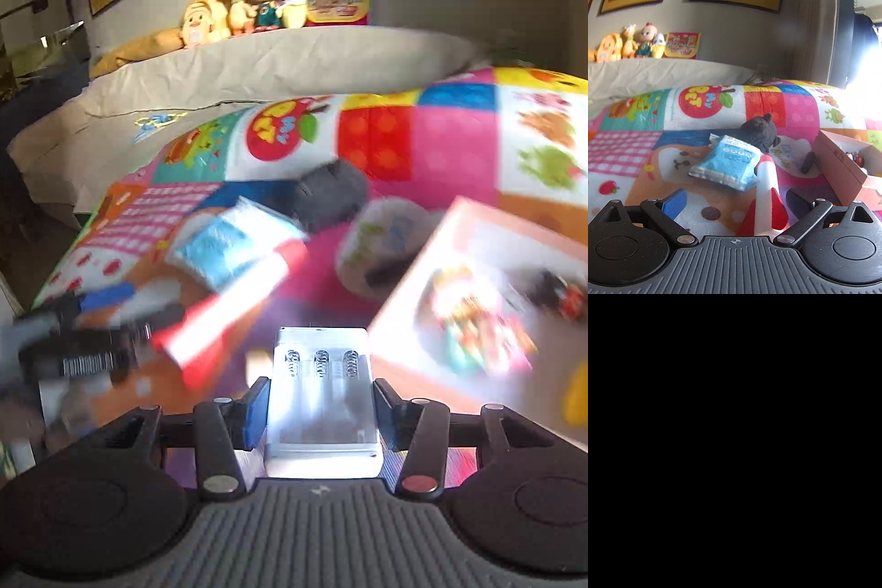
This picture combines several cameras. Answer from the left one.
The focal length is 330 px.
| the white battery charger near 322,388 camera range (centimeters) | 12.3 |
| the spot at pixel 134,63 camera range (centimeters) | 131.4 |
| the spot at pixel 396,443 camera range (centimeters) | 9.3 |
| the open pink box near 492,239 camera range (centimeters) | 28.2 |
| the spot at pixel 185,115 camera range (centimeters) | 118.9 |
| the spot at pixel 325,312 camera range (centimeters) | 29.9 |
